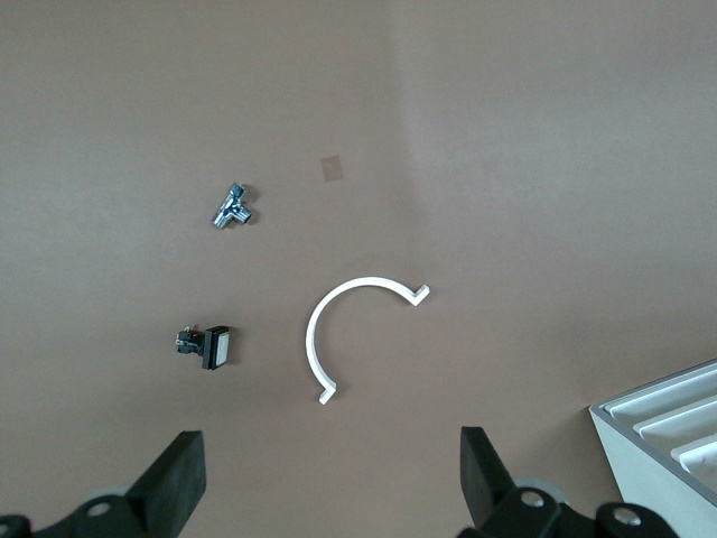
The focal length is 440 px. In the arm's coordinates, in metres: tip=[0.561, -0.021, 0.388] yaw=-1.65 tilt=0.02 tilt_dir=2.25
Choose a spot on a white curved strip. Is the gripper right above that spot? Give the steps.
White curved strip: pixel (415, 297)
Going straight down, the gripper lands at: (358, 291)
Offset right in the picture ≈ 0.070 m
Offset up in the picture ≈ -0.007 m
Picture right, in the arm's axes = (cos(yaw), sin(yaw)) = (cos(-1.65), sin(-1.65)) = (-0.079, -0.997)
Picture up, in the arm's axes = (-sin(yaw), cos(yaw)) = (0.997, -0.079)
Move = offset right * picture right + offset up * picture up = 0.070 * (-0.079, -0.997) + (-0.007) * (0.997, -0.079) = (-0.013, -0.069) m
Target = tip + move = (0.561, -0.021) + (-0.013, -0.069) = (0.548, -0.090) m
Distance to move = sqrt((-0.013)^2 + (-0.069)^2) = 0.070 m
Lined up (within 0.02 m)? 0.070 >= 0.02, so no
